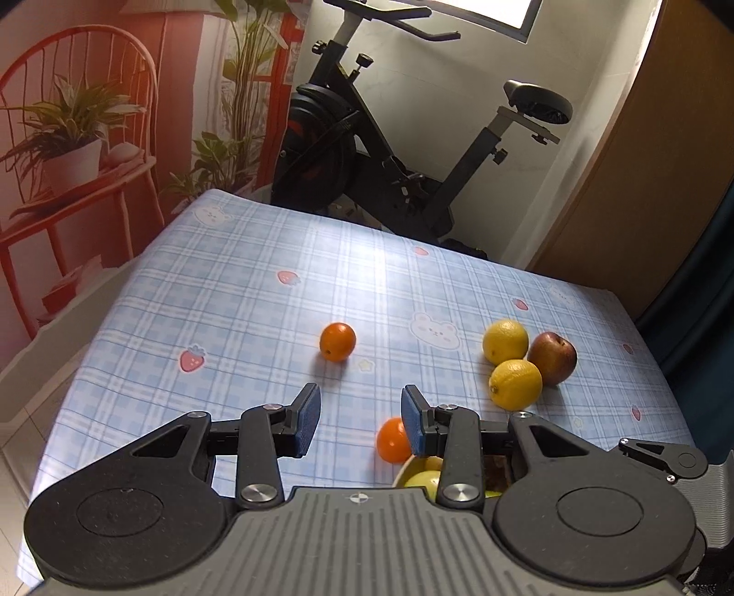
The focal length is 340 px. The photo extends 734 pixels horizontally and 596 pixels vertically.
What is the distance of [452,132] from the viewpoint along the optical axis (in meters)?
1.143

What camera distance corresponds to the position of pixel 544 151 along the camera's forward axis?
1.018m

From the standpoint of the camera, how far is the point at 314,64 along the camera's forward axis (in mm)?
993

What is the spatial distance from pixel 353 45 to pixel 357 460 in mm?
1412

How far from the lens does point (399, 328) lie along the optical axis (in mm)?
393

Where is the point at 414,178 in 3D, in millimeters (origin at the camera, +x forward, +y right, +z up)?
(855, 140, 347)

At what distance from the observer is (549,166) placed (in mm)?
1041

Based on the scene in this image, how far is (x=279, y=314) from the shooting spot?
1.188ft

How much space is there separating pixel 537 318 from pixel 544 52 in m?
1.031

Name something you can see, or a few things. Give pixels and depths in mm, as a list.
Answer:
- exercise bike (367, 151): 1094 mm

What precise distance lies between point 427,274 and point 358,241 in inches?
4.37

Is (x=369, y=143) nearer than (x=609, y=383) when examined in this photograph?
No

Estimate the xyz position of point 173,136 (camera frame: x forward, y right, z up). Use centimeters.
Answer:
(64.8, -44.8, 41.2)

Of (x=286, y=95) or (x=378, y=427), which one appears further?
(x=286, y=95)

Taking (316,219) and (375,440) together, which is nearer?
(375,440)

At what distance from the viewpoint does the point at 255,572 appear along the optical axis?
39 mm

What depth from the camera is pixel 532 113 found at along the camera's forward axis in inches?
29.73

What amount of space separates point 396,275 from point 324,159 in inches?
32.48
